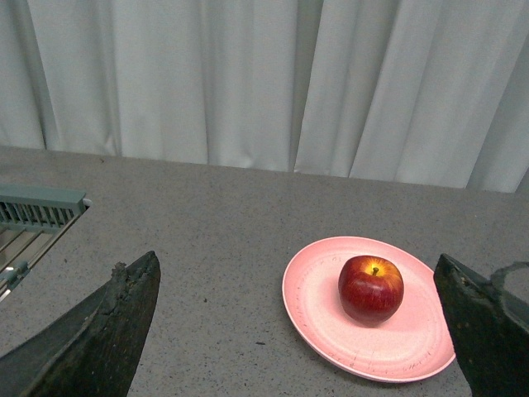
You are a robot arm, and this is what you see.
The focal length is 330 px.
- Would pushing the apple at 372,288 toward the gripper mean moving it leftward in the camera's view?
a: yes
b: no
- a
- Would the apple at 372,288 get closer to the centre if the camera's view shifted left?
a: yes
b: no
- b
